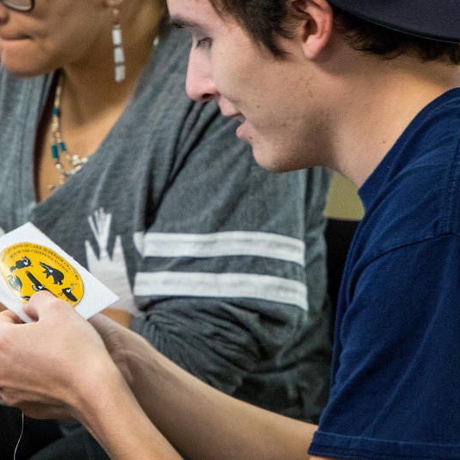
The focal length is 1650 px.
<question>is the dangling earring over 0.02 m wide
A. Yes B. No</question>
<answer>B.</answer>
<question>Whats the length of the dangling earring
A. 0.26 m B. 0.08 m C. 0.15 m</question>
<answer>B.</answer>
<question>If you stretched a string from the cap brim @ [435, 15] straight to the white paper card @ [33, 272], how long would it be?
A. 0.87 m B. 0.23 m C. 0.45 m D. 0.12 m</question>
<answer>C.</answer>
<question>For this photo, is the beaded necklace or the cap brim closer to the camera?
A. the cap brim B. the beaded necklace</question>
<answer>A.</answer>
